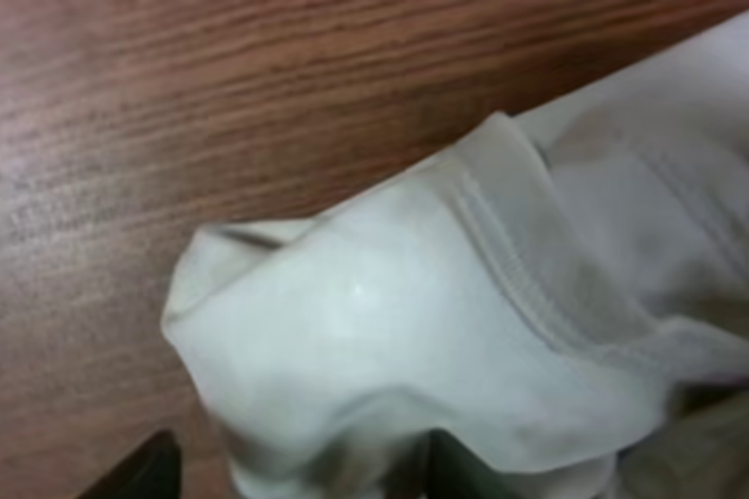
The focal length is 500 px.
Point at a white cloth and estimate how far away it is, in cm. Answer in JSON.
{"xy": [555, 276], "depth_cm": 9.8}
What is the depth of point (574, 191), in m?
0.097
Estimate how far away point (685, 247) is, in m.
0.096
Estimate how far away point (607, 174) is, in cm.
9.7
